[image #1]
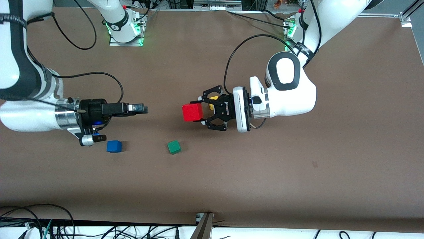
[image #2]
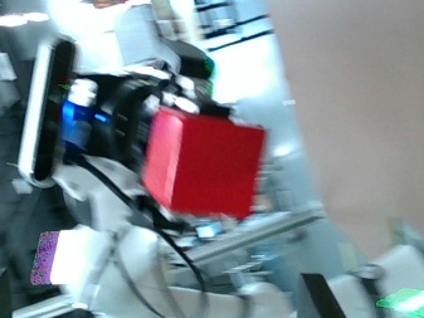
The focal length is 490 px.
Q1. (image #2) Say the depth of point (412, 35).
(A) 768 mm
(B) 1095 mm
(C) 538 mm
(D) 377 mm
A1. A

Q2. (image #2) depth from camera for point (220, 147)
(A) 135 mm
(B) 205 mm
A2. B

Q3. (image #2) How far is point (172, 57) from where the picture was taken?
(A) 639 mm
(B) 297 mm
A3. B

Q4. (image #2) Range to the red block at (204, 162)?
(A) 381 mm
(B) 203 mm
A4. B

